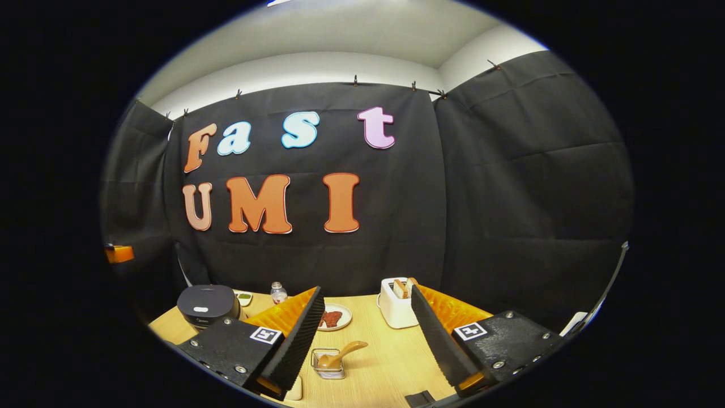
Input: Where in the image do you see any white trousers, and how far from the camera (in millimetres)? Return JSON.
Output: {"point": null, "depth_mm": null}
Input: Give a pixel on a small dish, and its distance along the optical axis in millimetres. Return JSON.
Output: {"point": [244, 298], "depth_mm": 660}
